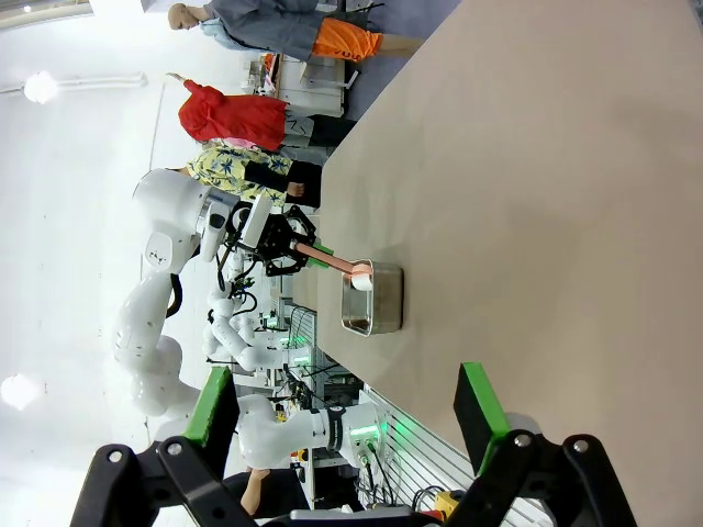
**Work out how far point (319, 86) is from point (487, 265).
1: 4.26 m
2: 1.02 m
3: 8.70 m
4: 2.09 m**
1

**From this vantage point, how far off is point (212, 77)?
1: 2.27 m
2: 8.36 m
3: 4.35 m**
3

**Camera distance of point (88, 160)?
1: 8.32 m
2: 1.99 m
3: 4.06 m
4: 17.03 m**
3

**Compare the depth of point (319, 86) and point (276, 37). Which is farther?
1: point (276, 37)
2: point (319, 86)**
2

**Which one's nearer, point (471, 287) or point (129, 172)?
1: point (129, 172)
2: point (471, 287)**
2

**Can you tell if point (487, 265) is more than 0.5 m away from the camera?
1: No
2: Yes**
1

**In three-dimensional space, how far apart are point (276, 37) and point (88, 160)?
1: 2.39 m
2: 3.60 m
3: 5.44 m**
2

